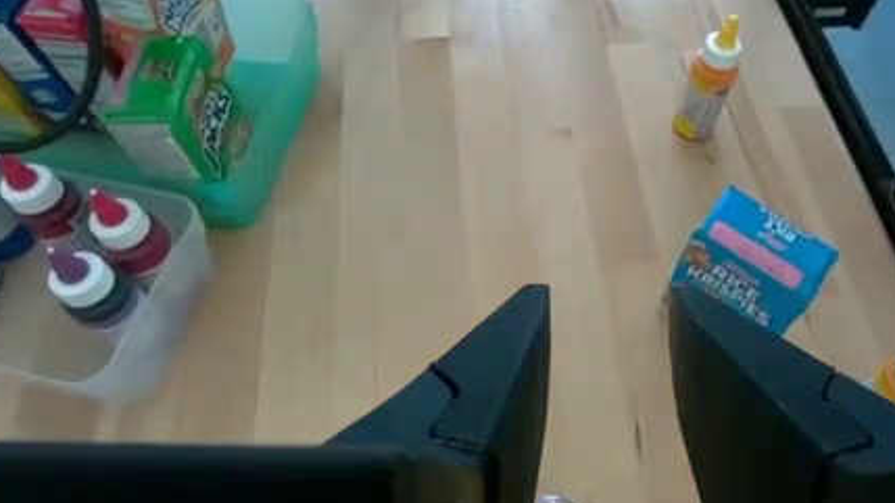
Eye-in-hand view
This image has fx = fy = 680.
(1) What width must the gripper clear to close on the red-capped bottle seen at (132, 234)? Answer in cm. Leave out the unit.
Solution: 3.2
(2) Let me know the length of the red-capped bottle seen at (132, 234). Answer in cm. Leave out the unit.
Solution: 5.0
(3) From where this photo was taken, how far away is the red-capped bottle seen at (132, 234)? Answer in cm. Leave out the unit.
Solution: 38.5
